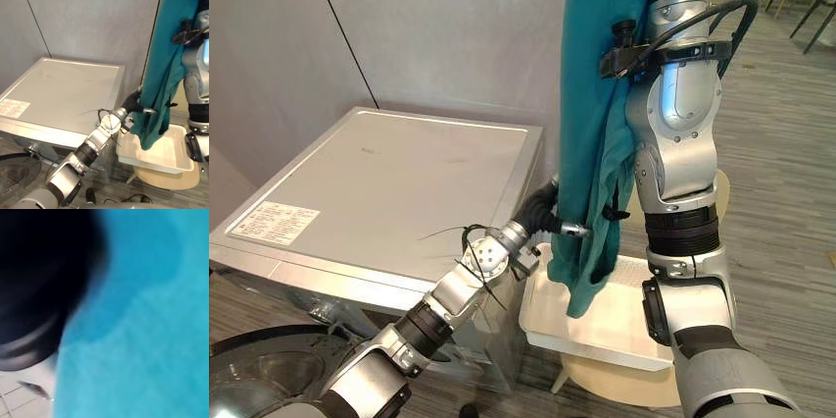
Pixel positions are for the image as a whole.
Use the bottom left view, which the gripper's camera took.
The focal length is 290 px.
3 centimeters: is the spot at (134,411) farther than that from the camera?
Yes.
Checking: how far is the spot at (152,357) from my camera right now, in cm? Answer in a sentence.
The range from the camera to the spot at (152,357) is 6.1 centimeters.
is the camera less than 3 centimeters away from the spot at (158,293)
No.
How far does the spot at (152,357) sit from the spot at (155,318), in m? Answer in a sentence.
The segment joining the spot at (155,318) and the spot at (152,357) has a length of 0.008 meters.
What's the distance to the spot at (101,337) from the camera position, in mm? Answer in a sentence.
The spot at (101,337) is at a depth of 68 millimeters.
